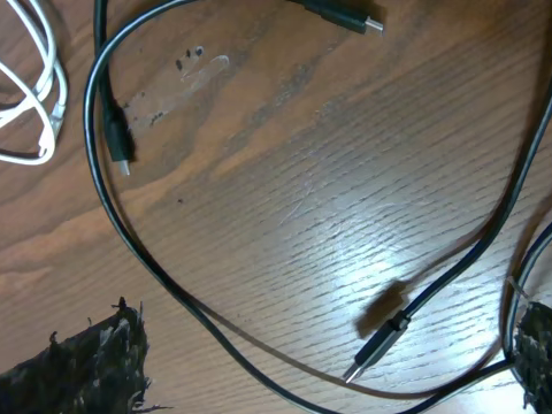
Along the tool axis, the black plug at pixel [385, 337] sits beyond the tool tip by 7 centimeters.
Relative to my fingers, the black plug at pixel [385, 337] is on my right.
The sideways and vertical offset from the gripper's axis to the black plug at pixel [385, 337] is 3 centimeters to the right and 6 centimeters down.
